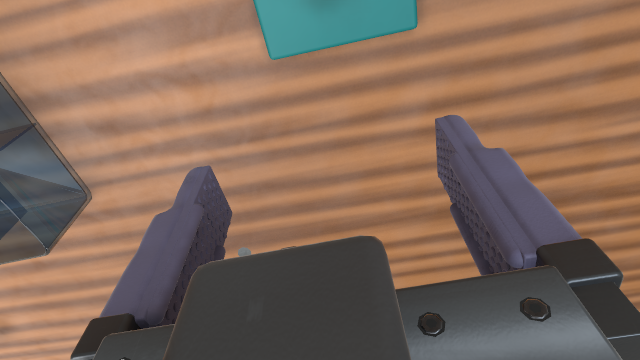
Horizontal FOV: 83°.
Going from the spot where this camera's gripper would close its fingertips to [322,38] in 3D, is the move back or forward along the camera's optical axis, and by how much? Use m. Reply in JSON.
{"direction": "forward", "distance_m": 0.125}

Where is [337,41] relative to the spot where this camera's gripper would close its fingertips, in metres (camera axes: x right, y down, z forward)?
(0.011, -0.104, 0.127)

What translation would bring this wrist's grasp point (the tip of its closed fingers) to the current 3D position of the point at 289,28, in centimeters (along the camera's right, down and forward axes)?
(-2.6, -11.2, 12.0)

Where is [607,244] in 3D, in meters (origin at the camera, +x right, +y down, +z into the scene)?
(0.347, 0.078, 0.437)

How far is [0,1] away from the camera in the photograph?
0.270 metres

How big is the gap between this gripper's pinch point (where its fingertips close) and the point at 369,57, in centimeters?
17.7

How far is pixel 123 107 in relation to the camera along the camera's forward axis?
321mm

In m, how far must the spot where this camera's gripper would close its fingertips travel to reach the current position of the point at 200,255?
0.062

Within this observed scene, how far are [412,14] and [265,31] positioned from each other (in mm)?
113

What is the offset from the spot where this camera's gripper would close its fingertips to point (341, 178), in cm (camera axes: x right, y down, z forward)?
(2.0, 0.3, 21.3)

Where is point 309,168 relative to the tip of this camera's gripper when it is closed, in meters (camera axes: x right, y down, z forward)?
(-0.013, -0.007, 0.205)

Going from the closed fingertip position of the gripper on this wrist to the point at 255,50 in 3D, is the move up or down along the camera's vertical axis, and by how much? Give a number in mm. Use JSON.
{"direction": "up", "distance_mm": 101}

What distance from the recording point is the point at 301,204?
1.280ft

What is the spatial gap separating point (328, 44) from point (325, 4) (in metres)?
0.029

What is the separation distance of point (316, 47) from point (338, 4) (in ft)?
0.116

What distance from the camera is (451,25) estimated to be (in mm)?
288

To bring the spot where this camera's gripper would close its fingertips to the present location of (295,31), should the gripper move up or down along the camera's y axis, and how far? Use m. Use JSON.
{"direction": "up", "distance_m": 0.110}

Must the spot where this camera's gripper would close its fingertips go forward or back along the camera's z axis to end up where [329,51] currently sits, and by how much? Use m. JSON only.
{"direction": "forward", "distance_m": 0.139}

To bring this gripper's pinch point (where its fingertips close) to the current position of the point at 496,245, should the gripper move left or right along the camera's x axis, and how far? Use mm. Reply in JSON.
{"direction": "right", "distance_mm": 43}

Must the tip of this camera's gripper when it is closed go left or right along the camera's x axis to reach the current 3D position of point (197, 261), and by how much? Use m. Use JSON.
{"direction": "left", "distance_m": 0.045}
